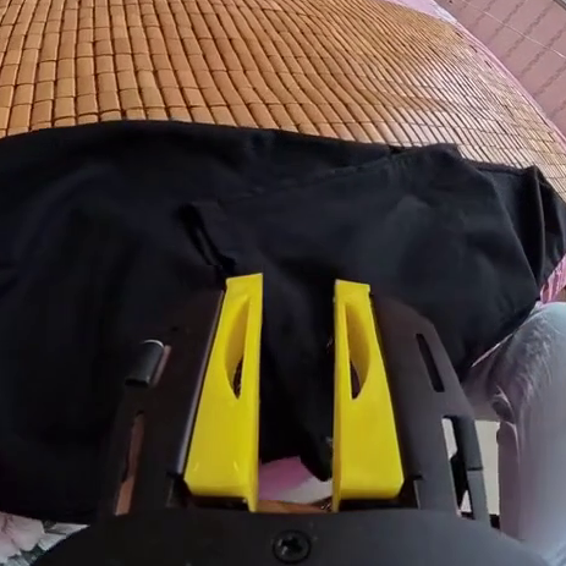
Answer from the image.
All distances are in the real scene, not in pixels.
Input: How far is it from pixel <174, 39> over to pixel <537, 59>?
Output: 75.5in
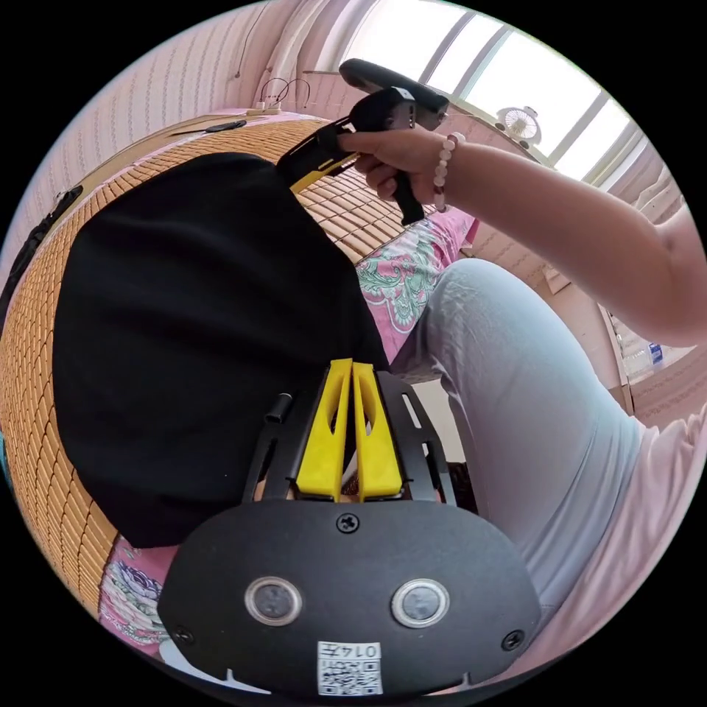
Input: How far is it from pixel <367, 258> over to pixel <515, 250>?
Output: 69.6in
